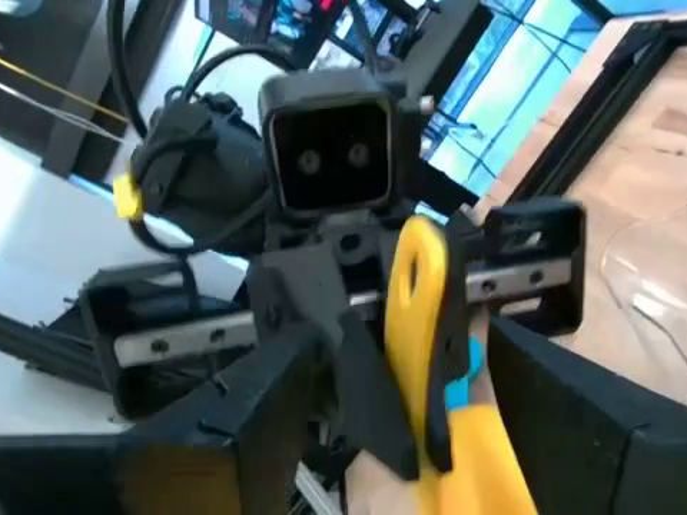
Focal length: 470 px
Say the depth of pixel (x=72, y=192). Roughly is fine.
3446 millimeters
How far does pixel (x=468, y=35) lie from the point of view of this shot? Roughly is fine.
872 millimeters
From the camera's viewpoint, is pixel (x=584, y=119) closer in than pixel (x=422, y=69)?
yep
Depth of pixel (x=53, y=218) minus depth of pixel (x=684, y=356)? Roughly is fine.
3082 millimeters
Based on this photo, what's the distance between pixel (x=72, y=192) and pixel (x=584, y=119)? Roughly is fine.
3680 millimeters
I'd like the distance from the camera to pixel (x=73, y=128). Roughly is fine.
3293 millimeters
